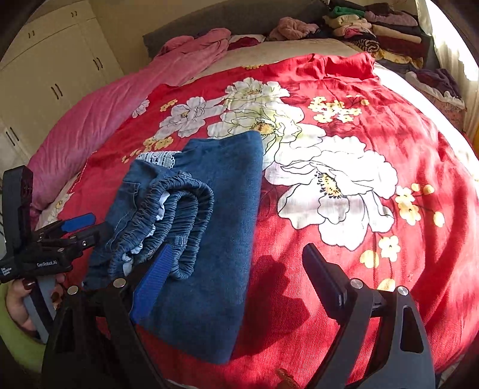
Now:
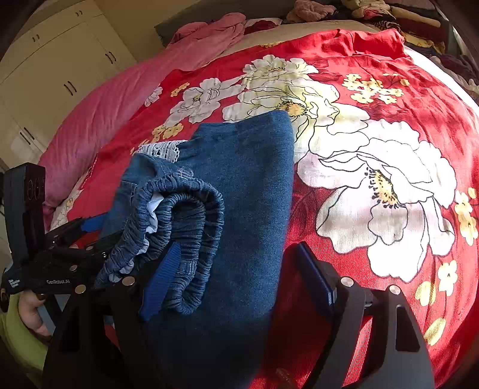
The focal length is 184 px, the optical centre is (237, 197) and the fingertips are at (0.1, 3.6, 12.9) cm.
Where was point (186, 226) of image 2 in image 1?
[182, 215]
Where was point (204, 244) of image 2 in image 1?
[195, 226]
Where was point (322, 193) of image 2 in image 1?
[282, 188]
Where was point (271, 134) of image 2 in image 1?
[246, 149]
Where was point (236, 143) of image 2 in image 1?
[220, 155]
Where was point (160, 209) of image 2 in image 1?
[168, 201]
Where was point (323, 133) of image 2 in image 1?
[286, 147]
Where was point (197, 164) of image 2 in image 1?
[189, 170]
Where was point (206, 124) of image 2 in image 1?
[195, 139]
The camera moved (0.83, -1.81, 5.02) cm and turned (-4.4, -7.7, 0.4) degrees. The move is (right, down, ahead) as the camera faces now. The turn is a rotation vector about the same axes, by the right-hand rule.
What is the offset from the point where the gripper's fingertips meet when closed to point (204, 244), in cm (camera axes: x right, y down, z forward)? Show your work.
Match in image 1: (195, 226)
Lens distortion: small
Without the rotation = (195, 226) rotated by (4.4, 7.7, -0.4) degrees = (221, 211)
Parallax in y = 211 - 244 = -33 px
Pixels from centre = 211 - 197 = 14 px
Depth = (focal length × move down - pixels from centre × move ahead) / parallax = (184 × (-1.81) - 14 × 5.02) / (-33) = (-333.04 - 70.28) / (-33) = -403.32 / (-33) = 12.2 cm
Right of the camera = (x - centre x) × depth / focal length = (204 - 237) × 12.2 / 184 = -2.2 cm
Down from the camera = (y - centre y) × depth / focal length = (244 - 197) × 12.2 / 184 = 3.1 cm
Offset = (right, down, depth) - fingertips = (-2.2, 3.1, 12.2) - (0.1, 3.6, 12.9) = (-2.3, -0.5, -0.7) cm
Between the fingers? maybe
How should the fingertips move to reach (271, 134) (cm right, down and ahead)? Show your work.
Match in image 1: (246, 149)
Lens distortion: small
Without the rotation = (246, 149) rotated by (4.4, 7.7, -0.4) degrees = (271, 132)
Parallax in y = 132 - 134 = -2 px, too small to triangulate
Estimated depth ≈ 14.2 cm
Right of the camera ≈ 2.7 cm
Down from the camera ≈ -5.1 cm
Offset = (right, down, depth) - fingertips = (2.7, -5.1, 14.2) - (0.1, 3.6, 12.9) = (2.6, -8.7, 1.3) cm
Between the fingers? no
